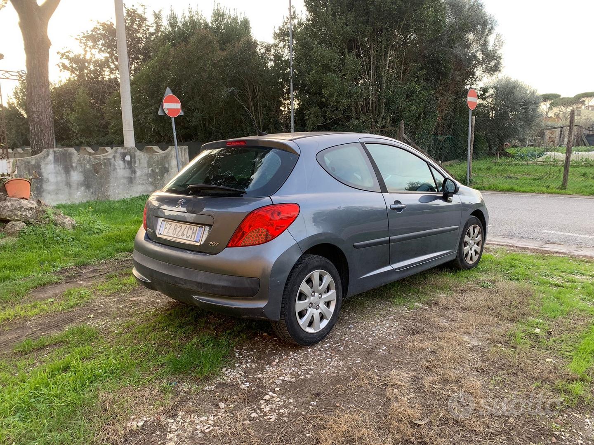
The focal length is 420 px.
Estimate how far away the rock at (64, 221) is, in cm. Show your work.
Edges: (53, 217), (76, 225)
Real size ≈ 41.1 cm
Apparent size = √((76 − 53)² + (225 − 217)²) = 24 px
Distance from the camera = focal length × real size ÷ apparent size = 420 × 41.1 ÷ 24 = 719.2 cm
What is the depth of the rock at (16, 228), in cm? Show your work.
Edges: (4, 226), (26, 226)
Real size ≈ 33.0 cm
Apparent size = 26 − 4 = 22 px
Distance from the camera = focal length × real size ÷ apparent size = 420 × 33.0 ÷ 22 = 630.0 cm
